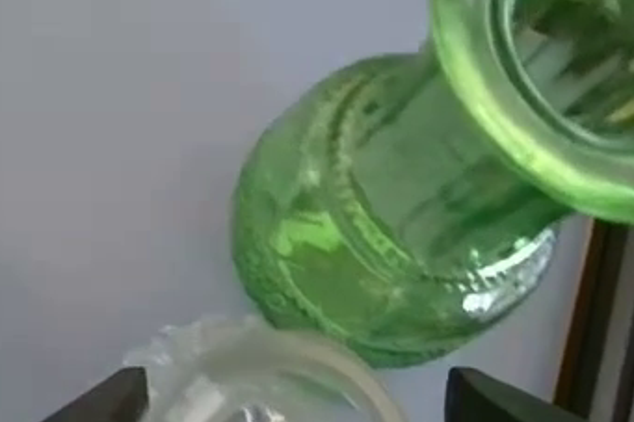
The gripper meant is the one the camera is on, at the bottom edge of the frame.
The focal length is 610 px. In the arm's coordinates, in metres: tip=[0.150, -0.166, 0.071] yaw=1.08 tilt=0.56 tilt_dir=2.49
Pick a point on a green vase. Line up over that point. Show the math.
Green vase: pixel (608, 90)
Spot straight below the gripper: (245, 403)
Error right in the picture ≈ 0.040 m
Error up in the picture ≈ 0.043 m
Picture right, in the arm's axes = (cos(yaw), sin(yaw)) = (cos(1.08), sin(1.08)) = (0.471, 0.882)
Picture up, in the arm's axes = (-sin(yaw), cos(yaw)) = (-0.882, 0.471)
Move = error right * picture right + error up * picture up = 0.040 * (0.471, 0.882) + 0.043 * (-0.882, 0.471) = (-0.019, 0.056) m
Goal = tip + move = (0.150, -0.166) + (-0.019, 0.056) = (0.131, -0.110) m
Distance to move = sqrt((-0.019)^2 + 0.056^2) = 0.059 m
Lined up before the move (within 0.02 m)? 0.059 >= 0.02, so no
